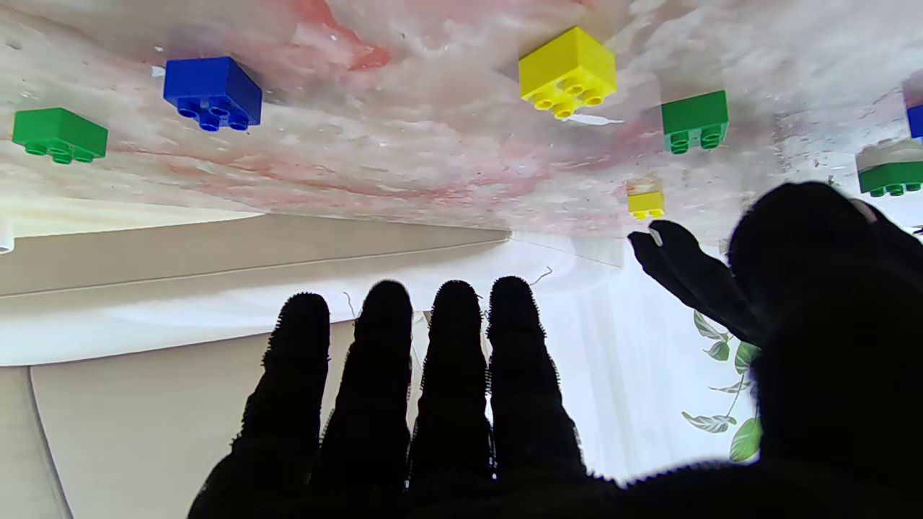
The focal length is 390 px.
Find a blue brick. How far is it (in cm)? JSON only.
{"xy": [213, 89], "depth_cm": 18.1}
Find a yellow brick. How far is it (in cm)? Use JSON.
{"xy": [569, 71], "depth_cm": 16.7}
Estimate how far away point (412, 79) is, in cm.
20.5
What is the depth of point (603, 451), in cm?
67.6
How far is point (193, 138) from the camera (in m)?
0.271
